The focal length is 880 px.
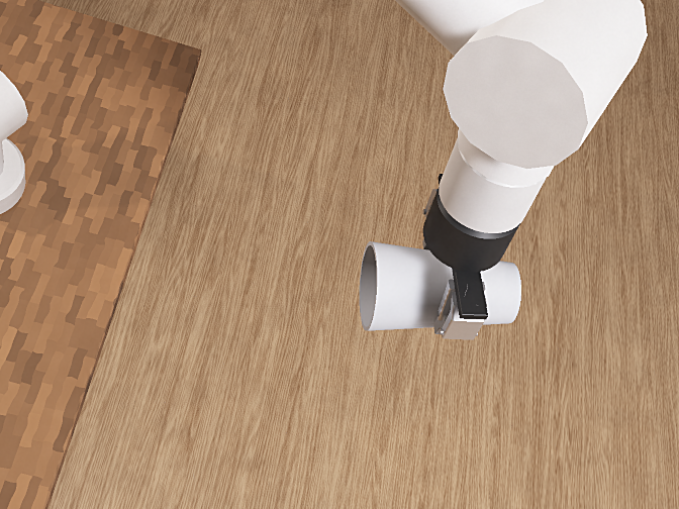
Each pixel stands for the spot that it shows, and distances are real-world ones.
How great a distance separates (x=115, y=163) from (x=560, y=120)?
0.747 m

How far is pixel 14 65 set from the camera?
1.127 meters

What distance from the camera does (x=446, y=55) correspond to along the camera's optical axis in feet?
7.947

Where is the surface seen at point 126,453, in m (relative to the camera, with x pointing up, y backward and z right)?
(-0.373, -1.641, -0.397)

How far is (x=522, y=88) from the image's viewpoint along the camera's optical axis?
17.95 inches

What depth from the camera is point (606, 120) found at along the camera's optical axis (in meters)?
2.456

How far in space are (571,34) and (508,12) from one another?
1.38 inches

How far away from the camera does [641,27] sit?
19.24 inches

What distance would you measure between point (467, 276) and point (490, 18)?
203mm

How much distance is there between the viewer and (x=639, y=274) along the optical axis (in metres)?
2.198

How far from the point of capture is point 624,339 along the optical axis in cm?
208.2

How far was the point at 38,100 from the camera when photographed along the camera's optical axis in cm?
110.9

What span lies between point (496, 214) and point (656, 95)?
87.31 inches

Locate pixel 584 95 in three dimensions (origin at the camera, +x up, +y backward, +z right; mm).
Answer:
(79, -440, 122)
